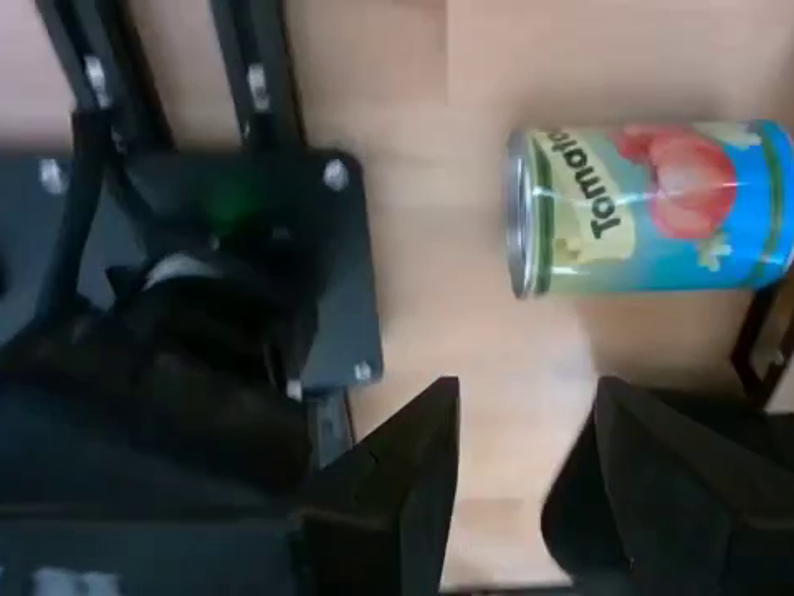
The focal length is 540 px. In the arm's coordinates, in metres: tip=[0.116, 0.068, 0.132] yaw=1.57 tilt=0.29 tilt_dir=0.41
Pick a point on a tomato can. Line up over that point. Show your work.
Tomato can: at (654, 206)
Where the gripper would land: (460, 152)
Offset right in the picture ~ 0.060 m
Offset up in the picture ~ 0.001 m
Picture right, in the arm's axes = (cos(yaw), sin(yaw)) = (cos(1.57), sin(1.57)) = (0.001, 1.000)
Picture up, in the arm's axes = (-sin(yaw), cos(yaw)) = (-1.000, 0.001)
Move = offset right * picture right + offset up * picture up = 0.060 * (0.001, 1.000) + 0.001 * (-1.000, 0.001) = (-0.001, 0.060) m
Goal = tip + move = (0.116, 0.068) + (-0.001, 0.060) = (0.115, 0.128) m
Length of the move = sqrt((-0.001)**2 + 0.060**2) = 0.060 m
Already lined up (within 0.02 m)? 0.060 >= 0.02, so no
